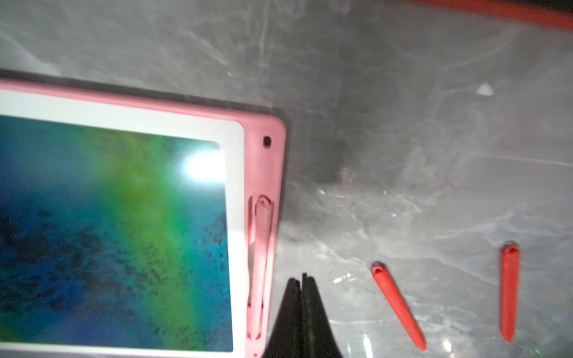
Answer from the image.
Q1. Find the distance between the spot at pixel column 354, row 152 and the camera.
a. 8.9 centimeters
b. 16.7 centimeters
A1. a

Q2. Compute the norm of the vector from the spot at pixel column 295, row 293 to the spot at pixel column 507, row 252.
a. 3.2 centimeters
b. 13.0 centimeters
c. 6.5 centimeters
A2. b

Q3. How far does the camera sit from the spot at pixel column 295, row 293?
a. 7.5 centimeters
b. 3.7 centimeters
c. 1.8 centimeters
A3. a

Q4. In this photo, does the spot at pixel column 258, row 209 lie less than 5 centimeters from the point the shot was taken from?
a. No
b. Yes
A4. a

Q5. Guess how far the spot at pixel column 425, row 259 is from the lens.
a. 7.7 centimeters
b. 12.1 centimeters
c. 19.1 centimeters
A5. b

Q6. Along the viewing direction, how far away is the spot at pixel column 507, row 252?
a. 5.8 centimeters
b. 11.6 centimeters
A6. b

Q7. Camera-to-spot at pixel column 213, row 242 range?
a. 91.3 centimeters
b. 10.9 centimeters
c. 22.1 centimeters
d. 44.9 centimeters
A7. b

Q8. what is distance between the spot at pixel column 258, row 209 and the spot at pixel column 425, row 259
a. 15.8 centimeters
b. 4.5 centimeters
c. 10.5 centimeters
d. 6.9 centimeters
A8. c

